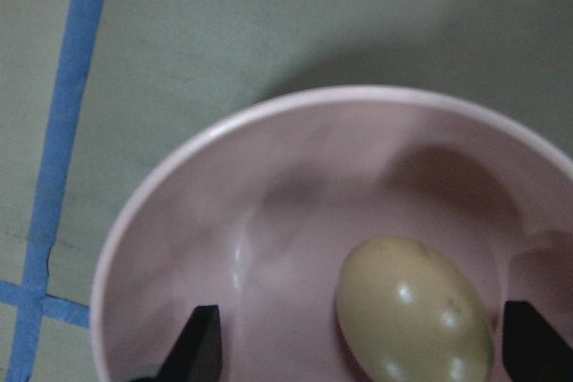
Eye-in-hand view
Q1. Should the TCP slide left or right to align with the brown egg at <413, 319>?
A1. right

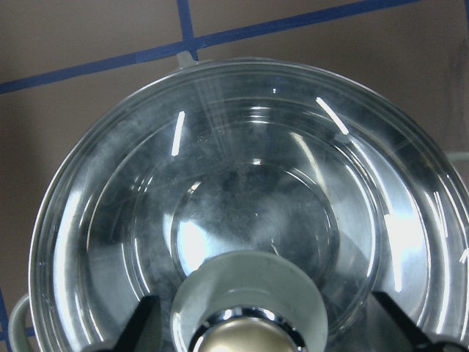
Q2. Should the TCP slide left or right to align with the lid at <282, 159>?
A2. right

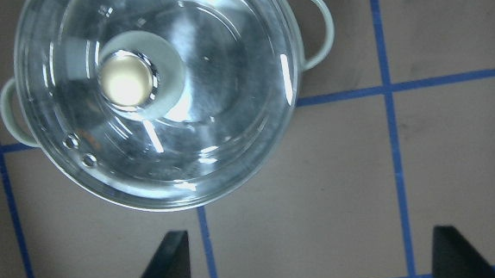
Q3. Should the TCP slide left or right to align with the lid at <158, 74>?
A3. left

